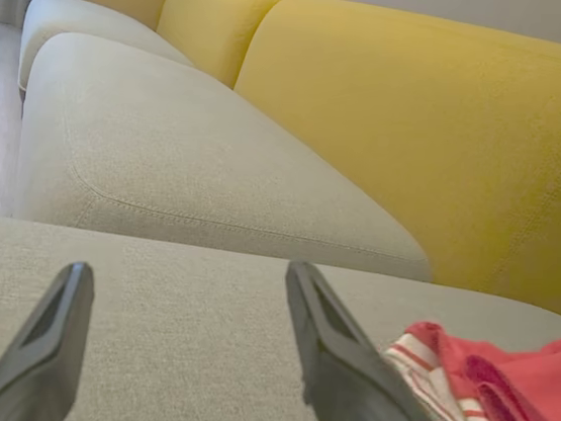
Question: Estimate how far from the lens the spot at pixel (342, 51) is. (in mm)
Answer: Roughly 1187 mm from the viewpoint.

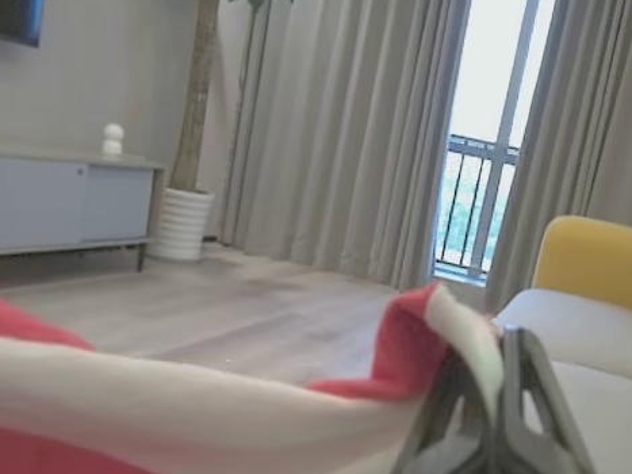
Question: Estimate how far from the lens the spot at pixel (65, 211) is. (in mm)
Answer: Roughly 2800 mm from the viewpoint.

